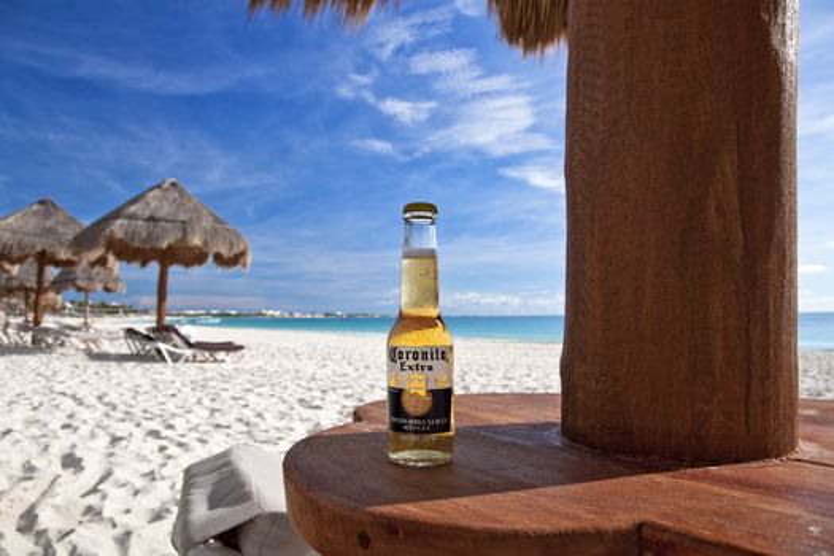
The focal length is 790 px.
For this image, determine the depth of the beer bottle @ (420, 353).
roughly 0.569 m
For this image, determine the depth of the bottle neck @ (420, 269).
roughly 0.579 m
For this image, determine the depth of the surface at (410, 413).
roughly 0.568 m
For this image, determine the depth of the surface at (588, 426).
roughly 0.583 m
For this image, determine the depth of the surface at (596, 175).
roughly 0.581 m
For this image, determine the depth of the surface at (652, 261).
roughly 0.567 m
